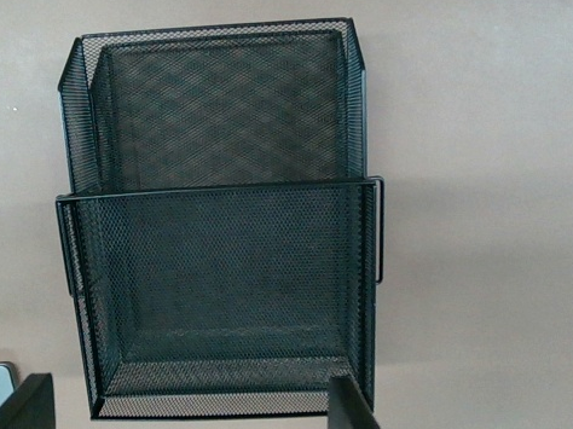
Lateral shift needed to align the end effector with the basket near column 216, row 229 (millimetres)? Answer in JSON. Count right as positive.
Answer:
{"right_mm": 3}
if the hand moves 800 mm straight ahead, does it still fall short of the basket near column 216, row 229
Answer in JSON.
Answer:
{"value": false}
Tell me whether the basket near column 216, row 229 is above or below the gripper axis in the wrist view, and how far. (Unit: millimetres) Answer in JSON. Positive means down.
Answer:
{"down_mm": -7}
